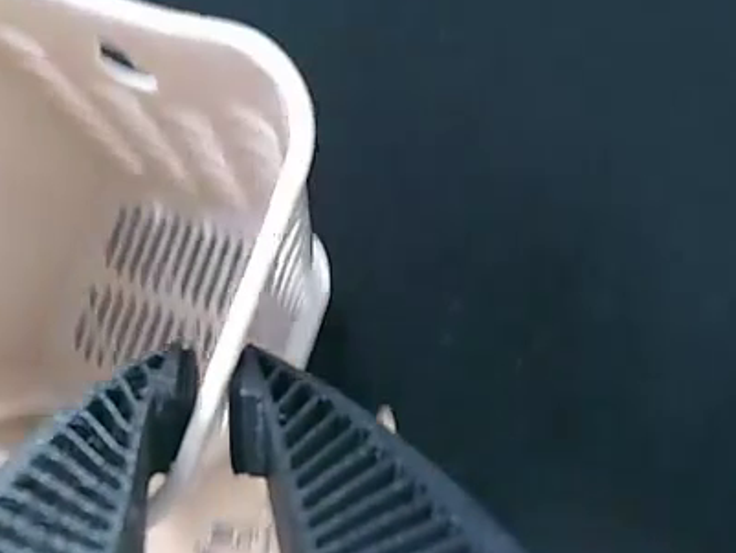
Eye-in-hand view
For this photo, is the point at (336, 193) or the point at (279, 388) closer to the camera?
The point at (279, 388).
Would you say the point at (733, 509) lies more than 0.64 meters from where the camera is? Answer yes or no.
No.
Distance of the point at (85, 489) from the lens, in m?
0.099 meters.
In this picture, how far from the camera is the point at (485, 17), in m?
0.335 meters.
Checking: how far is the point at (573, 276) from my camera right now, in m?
0.304 meters.
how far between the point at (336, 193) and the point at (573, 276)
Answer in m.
0.090 meters.
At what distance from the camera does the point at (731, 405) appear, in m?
0.294 meters.
